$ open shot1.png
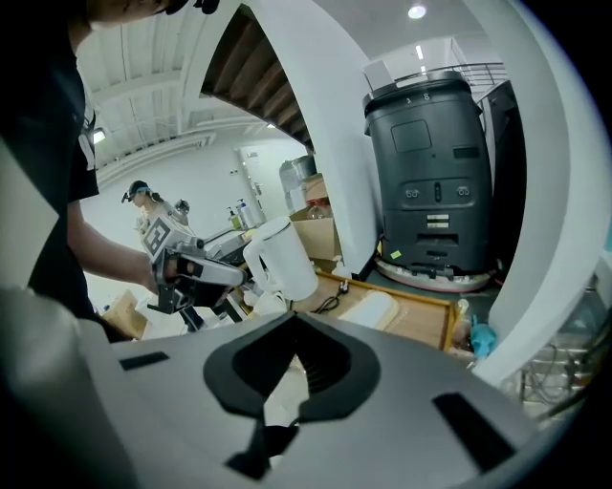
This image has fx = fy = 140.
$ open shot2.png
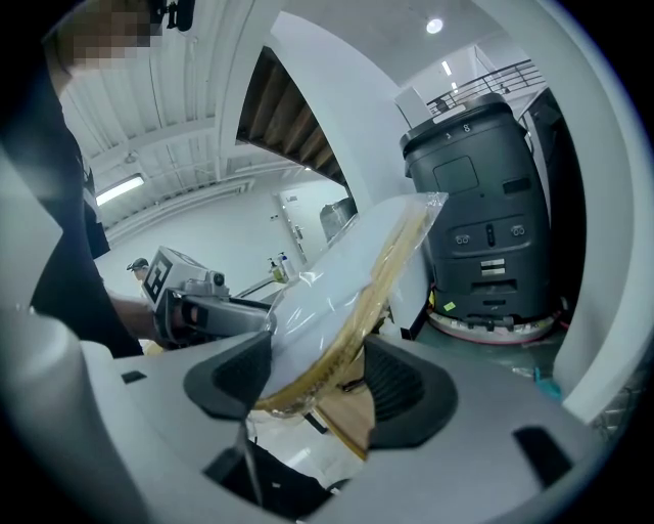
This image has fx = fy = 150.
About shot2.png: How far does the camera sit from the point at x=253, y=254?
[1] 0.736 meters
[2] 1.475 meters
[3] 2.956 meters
[3]
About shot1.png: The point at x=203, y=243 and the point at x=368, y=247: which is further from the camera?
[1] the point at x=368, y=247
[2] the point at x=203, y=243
[1]
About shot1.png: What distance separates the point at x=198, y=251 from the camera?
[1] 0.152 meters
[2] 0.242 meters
[2]
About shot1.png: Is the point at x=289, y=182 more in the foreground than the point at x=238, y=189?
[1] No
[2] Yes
[2]
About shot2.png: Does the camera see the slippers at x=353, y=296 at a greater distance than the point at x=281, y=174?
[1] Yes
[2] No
[2]
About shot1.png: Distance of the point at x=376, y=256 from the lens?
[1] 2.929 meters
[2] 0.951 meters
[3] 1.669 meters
[2]
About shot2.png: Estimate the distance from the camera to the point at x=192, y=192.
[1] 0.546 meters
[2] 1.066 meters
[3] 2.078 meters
[3]
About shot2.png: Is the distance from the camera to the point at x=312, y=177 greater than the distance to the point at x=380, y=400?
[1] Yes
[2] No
[1]
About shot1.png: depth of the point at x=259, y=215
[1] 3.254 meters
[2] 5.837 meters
[1]
